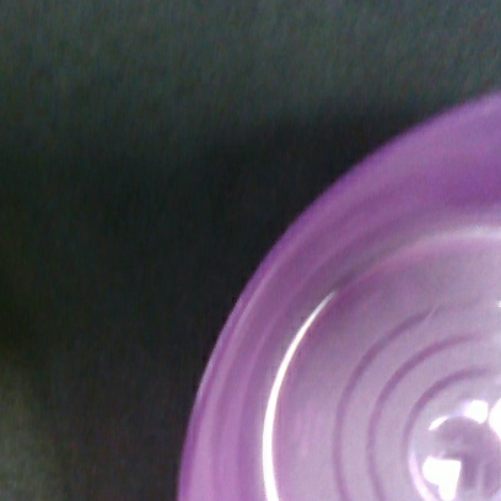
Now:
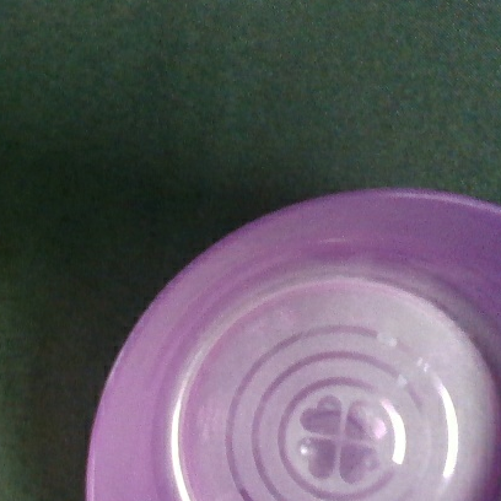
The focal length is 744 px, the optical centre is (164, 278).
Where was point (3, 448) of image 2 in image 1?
[39, 473]
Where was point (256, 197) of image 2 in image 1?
[364, 132]
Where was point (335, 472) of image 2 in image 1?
[477, 495]
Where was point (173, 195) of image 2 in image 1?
[254, 134]
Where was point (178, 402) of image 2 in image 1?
[270, 408]
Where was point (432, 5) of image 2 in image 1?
out of view
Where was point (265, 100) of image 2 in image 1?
[375, 1]
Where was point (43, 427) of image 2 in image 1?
[91, 444]
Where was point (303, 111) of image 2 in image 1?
[426, 15]
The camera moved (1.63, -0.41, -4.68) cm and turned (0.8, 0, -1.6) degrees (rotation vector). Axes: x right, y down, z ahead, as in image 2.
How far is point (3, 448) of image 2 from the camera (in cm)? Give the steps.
Same point in image 1: (39, 473)
Lens distortion: small
Corrected for the turn = (39, 473) rotated by (-0.8, 0, 1.6) degrees = (33, 481)
Shift in y = 481 - 448 = 33 px
Pixels from centre = 481 - 278 = 203 px
Depth = (focal length · move down - pixels from centre · move ahead) / shift = (744 · (-0.41) - 203 · (-4.68)) / 33 = (-305.04 - (-950.04)) / 33 = 645 / 33 = 19.5 cm
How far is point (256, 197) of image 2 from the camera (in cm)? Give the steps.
Same point in image 1: (364, 132)
Lens distortion: small
Corrected for the turn = (364, 132) rotated by (-0.8, 0, 1.6) degrees = (367, 148)
Shift in x = 367 - 256 = 111 px
Pixels from centre = 367 - 164 = 203 px
Depth = (focal length · move right - pixels from centre · move ahead) / shift = (744 · 1.63 - 203 · (-4.68)) / 111 = (1212.72 - (-950.04)) / 111 = 2162.76 / 111 = 19.5 cm
